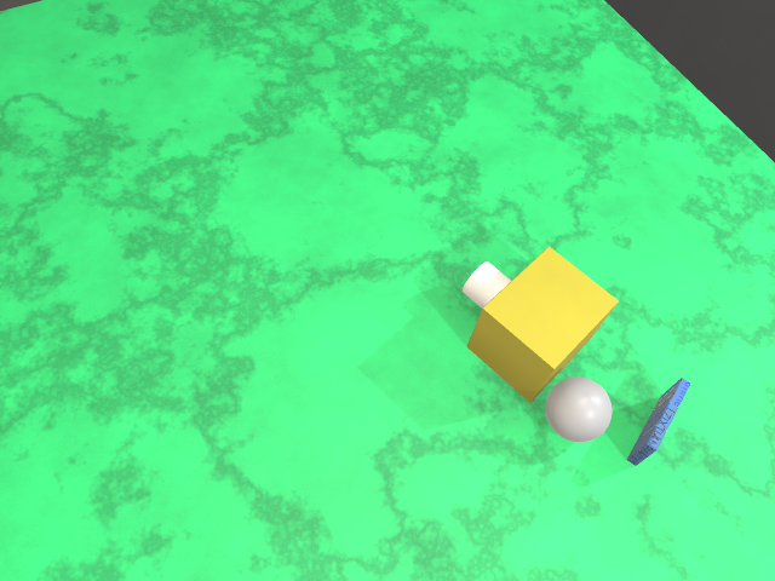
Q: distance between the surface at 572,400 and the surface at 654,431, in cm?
5.6 centimetres.

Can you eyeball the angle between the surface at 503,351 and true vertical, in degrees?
0°.

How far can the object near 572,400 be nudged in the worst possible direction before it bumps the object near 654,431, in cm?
2.4 centimetres.

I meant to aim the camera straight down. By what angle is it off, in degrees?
31°.

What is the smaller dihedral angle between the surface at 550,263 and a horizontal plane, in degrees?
0°.

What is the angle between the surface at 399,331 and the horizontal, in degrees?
0°.

